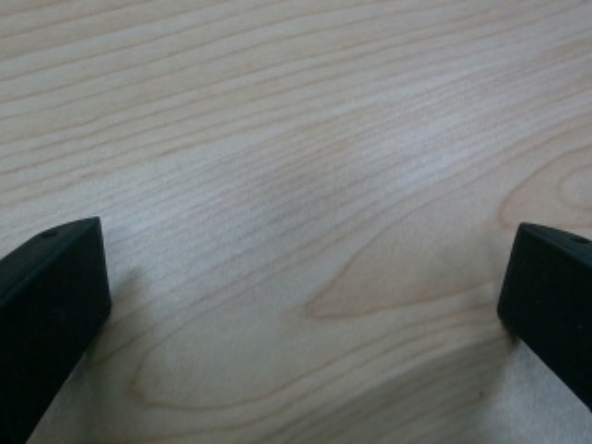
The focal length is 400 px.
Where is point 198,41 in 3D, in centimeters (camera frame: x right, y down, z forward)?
(-3.3, -6.0, 13.2)

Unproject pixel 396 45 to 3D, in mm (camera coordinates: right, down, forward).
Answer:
(33, -59, 136)

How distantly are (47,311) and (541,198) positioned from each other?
12.2 cm

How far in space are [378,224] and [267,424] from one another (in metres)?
0.056

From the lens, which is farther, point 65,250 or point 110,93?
point 110,93

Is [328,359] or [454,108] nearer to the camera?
[328,359]

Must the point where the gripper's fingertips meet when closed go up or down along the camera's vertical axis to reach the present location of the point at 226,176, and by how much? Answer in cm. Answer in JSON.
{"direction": "up", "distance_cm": 2.0}

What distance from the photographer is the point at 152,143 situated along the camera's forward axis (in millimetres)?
115

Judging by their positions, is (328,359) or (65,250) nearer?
(65,250)

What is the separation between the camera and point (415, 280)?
0.103m

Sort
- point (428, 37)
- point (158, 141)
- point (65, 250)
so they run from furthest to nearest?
point (428, 37) → point (158, 141) → point (65, 250)

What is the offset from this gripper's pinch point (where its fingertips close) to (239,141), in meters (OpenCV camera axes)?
(-0.018, -0.031, 0.003)

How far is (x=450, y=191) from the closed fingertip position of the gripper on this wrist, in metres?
0.044

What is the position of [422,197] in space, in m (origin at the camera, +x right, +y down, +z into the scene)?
(0.034, -0.007, 0.113)

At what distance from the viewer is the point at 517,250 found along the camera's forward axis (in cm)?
8.4

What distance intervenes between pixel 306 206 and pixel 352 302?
28mm

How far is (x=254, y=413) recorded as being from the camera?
0.288 feet

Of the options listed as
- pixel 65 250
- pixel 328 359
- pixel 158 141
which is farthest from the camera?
pixel 158 141

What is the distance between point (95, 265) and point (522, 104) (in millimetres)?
129

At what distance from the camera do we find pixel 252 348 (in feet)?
0.307

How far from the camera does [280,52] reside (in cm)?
13.2

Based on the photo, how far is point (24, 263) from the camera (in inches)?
2.47

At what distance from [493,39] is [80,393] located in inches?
6.34

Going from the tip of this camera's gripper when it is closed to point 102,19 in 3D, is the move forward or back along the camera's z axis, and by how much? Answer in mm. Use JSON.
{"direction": "forward", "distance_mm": 20}

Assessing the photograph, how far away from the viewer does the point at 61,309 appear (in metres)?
0.067

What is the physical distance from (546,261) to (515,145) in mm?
57

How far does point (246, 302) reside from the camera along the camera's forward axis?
0.321 ft
